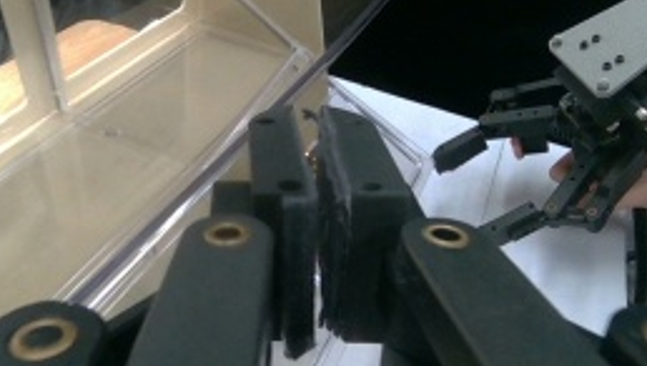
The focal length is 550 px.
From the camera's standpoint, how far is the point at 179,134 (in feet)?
0.892

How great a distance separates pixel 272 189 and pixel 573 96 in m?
0.326

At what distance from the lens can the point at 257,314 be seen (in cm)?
6.3

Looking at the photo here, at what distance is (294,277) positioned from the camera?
9.0 cm

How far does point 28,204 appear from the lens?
221 millimetres

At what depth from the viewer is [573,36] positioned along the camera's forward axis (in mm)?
339

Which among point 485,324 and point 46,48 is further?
point 46,48

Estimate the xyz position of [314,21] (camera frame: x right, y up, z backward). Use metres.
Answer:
(-0.006, 0.095, -0.326)

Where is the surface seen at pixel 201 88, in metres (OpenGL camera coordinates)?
(-0.069, 0.053, -0.303)

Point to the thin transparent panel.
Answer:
(114, 169)

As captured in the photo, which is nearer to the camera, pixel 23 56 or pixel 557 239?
pixel 23 56

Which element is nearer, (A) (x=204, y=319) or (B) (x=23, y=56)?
(A) (x=204, y=319)

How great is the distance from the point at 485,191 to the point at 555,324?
1.361ft

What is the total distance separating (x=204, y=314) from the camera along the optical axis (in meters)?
0.062

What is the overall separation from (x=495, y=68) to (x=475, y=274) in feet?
4.017

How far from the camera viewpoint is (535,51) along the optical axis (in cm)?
117.6

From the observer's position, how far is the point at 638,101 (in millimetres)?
327

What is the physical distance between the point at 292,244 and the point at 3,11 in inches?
7.71
